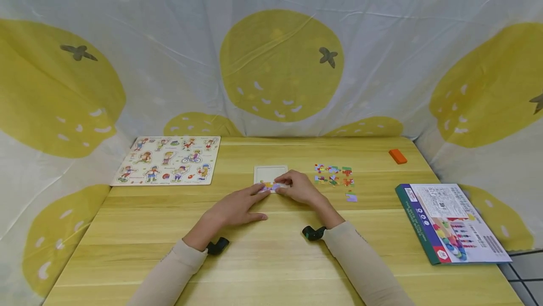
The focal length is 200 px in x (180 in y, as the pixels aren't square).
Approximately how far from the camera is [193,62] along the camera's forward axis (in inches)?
20.07

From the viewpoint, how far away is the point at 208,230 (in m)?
0.42

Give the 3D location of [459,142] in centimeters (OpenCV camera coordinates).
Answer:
(53.1, -3.6, 58.3)

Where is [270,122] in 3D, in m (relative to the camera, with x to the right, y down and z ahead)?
(-0.022, -0.116, 0.680)

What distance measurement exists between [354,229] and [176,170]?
21.33 inches

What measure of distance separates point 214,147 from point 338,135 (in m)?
0.46

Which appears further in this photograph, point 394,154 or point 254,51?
point 394,154

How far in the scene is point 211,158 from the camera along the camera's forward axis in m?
0.67

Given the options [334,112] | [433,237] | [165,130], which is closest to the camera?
[433,237]

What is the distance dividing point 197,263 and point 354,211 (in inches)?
16.89

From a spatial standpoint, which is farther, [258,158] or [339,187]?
[258,158]

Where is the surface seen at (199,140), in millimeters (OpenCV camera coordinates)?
(-281, -52, 726)

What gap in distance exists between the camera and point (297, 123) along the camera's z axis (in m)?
0.68

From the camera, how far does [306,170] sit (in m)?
0.65

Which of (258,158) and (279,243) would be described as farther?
(258,158)

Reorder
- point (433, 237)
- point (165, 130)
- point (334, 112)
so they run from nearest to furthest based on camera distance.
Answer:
point (433, 237) → point (334, 112) → point (165, 130)

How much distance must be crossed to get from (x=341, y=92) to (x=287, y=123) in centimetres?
19.9

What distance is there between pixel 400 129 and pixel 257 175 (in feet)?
1.78

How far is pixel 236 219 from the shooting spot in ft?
1.52

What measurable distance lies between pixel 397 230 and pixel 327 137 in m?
0.39

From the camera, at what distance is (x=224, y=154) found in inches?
26.90

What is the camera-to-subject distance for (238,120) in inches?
27.20

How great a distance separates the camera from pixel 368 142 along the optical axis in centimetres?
73.4
